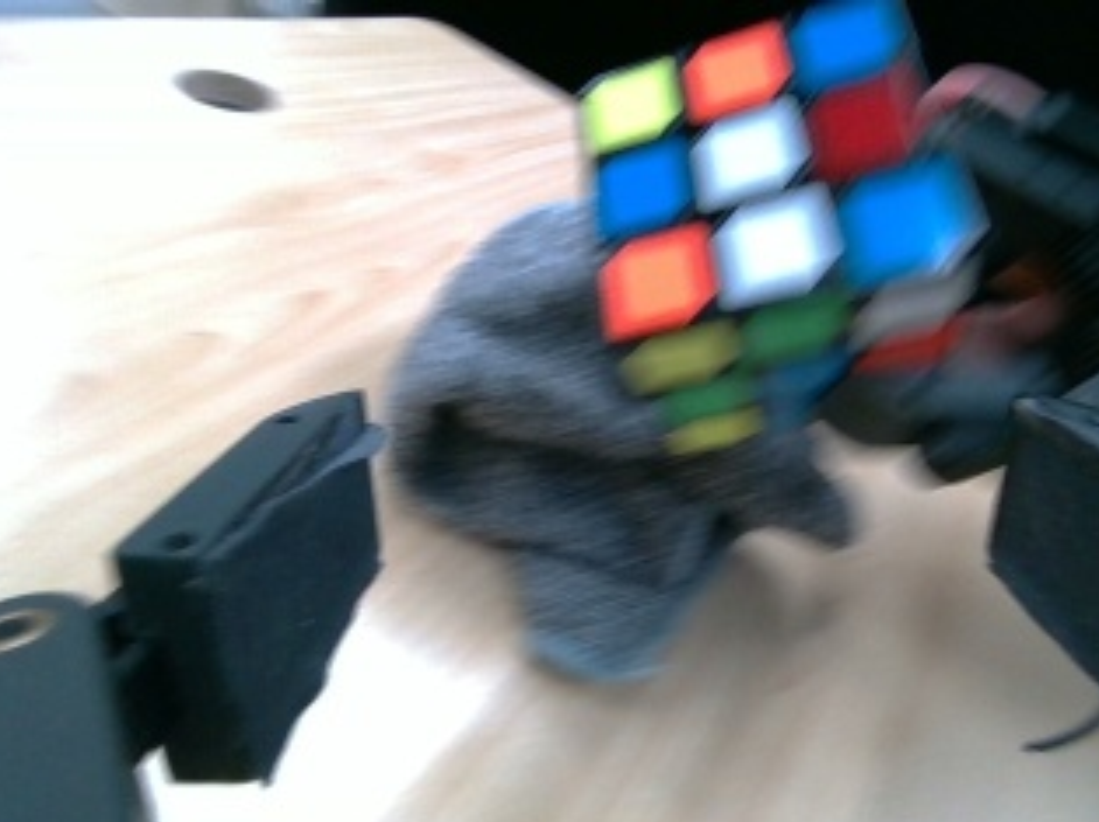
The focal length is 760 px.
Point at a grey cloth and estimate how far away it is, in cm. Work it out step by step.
Position in the image: (530, 456)
Edges: (455, 270), (705, 586)
Span in the image = √((705 - 455)² + (586 - 270)²) = 403 px
Real span ≈ 12.8 cm
Depth = focal length × real span / span in the image = 760 × 12.8 / 403 = 24.1 cm
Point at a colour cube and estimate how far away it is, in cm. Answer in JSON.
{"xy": [792, 229], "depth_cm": 14.2}
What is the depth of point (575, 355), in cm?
20.7
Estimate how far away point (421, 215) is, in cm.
37.5
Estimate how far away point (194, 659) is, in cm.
6.6
